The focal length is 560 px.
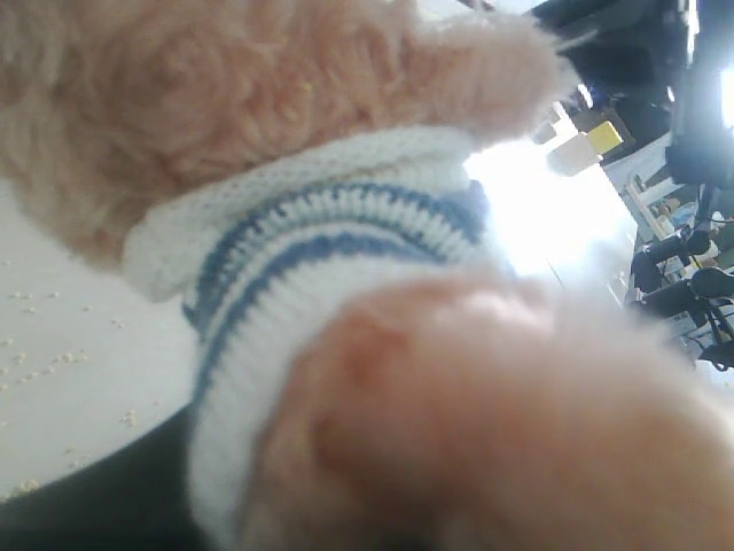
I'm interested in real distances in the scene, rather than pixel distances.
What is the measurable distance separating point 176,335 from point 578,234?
39.36 inches

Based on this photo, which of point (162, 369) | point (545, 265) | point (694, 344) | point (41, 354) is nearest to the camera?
point (41, 354)

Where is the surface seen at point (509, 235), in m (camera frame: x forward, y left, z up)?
(0.784, -0.201, 0.019)

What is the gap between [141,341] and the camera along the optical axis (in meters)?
0.26

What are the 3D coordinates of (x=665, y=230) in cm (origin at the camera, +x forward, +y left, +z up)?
(254.0, -134.1, 8.8)

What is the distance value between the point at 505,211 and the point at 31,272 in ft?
2.24

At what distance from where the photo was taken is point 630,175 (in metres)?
2.86

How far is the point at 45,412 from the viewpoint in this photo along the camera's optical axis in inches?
8.59

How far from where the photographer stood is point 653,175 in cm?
292.4

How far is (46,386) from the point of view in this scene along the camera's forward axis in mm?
223

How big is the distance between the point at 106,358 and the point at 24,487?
0.06 metres

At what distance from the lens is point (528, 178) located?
3.416ft

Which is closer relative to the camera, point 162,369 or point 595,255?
point 162,369

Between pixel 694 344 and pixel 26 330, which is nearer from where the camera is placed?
pixel 26 330

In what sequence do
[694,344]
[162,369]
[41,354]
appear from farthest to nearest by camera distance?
[694,344]
[162,369]
[41,354]

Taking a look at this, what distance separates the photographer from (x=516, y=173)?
1.00 meters

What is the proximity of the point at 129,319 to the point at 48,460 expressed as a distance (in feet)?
0.23

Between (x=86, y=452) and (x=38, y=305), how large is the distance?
6.4 cm

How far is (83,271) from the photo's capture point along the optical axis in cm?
26.0

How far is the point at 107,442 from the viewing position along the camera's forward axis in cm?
23.0

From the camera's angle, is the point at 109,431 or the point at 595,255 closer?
the point at 109,431

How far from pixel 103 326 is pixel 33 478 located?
0.225 feet

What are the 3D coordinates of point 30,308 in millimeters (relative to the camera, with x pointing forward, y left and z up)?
(233, 137, -24)
